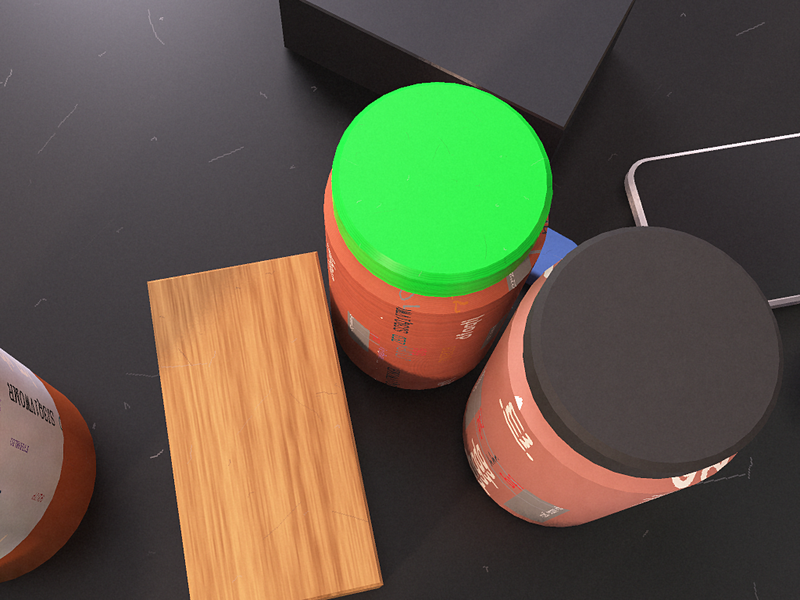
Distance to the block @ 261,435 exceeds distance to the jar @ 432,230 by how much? 47 millimetres
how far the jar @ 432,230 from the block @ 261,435 93 millimetres
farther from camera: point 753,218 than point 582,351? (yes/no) yes
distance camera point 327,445 287 millimetres
